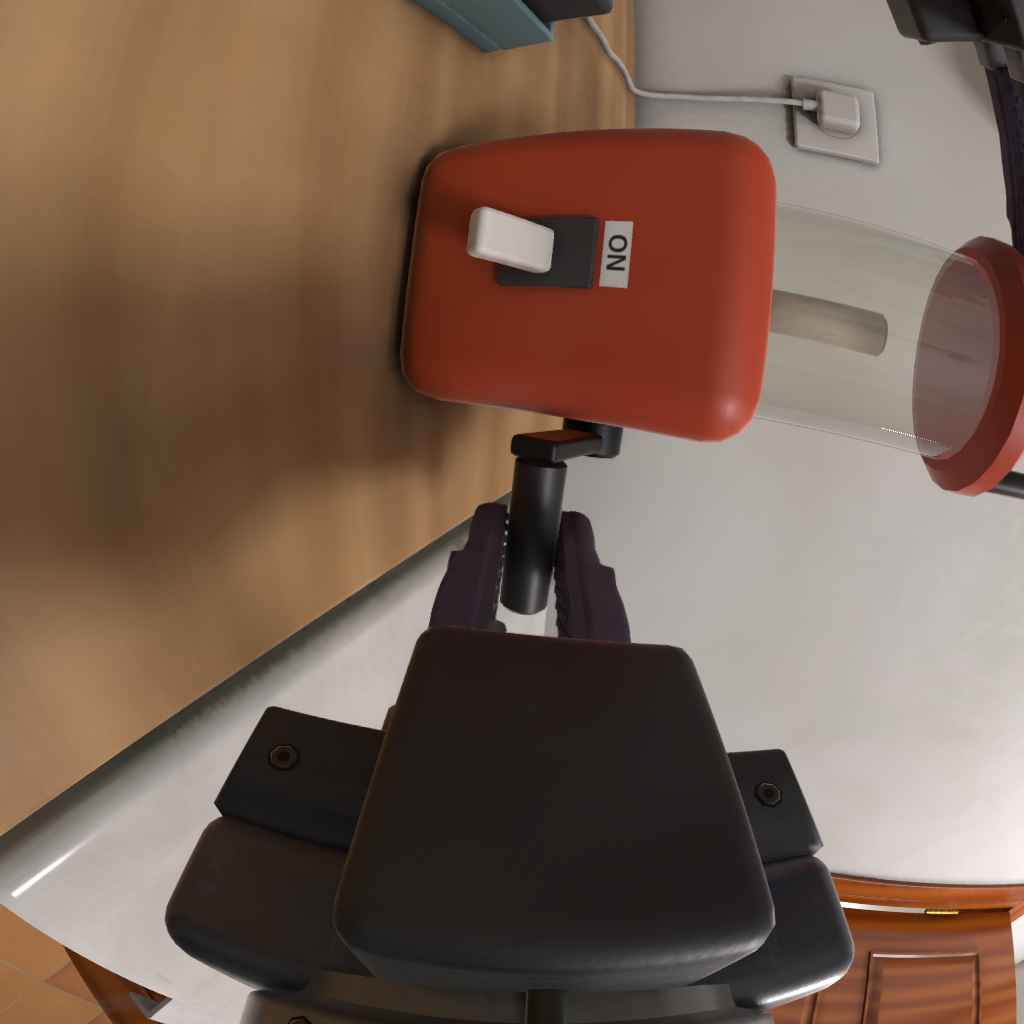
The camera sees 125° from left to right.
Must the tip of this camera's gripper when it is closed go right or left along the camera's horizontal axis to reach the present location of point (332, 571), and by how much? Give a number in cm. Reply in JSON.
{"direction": "left", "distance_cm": 7.2}

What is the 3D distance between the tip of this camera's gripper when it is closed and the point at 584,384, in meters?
0.060

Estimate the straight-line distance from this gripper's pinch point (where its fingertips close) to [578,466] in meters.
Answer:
0.357

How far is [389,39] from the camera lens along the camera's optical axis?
102mm

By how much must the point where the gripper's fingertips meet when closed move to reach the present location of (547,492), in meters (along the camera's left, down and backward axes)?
(-0.004, -0.012, 0.027)

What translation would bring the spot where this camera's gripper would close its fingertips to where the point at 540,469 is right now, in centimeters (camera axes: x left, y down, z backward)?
(-0.2, -1.9, 2.9)

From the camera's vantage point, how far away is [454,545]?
307 mm

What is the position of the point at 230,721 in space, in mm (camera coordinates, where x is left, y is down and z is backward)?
(118, 88, -159)

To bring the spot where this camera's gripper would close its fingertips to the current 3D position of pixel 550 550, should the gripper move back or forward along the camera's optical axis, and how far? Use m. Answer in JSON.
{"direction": "back", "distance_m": 0.019}

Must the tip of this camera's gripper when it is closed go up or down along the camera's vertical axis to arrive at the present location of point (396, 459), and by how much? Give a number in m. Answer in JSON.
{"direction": "up", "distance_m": 0.026}

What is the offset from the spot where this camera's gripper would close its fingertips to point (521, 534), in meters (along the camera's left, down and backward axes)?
(0.004, 0.001, 0.023)

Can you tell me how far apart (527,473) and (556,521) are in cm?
1.9

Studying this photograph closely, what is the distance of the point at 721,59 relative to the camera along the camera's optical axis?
0.274 metres

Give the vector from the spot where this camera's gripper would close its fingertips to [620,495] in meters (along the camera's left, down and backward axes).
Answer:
(-0.112, -0.024, -0.334)

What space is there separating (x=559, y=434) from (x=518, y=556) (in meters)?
0.042

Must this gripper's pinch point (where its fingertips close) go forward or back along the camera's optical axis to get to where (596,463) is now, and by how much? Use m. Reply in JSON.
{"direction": "forward", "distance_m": 0.334}

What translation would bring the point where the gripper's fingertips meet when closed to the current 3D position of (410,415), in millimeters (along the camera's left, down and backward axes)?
(47, -44, -12)

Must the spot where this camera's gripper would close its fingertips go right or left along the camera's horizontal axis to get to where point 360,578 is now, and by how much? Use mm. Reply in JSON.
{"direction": "left", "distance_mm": 66}

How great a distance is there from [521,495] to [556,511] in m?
0.012

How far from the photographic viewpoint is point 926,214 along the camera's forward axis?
0.807ft
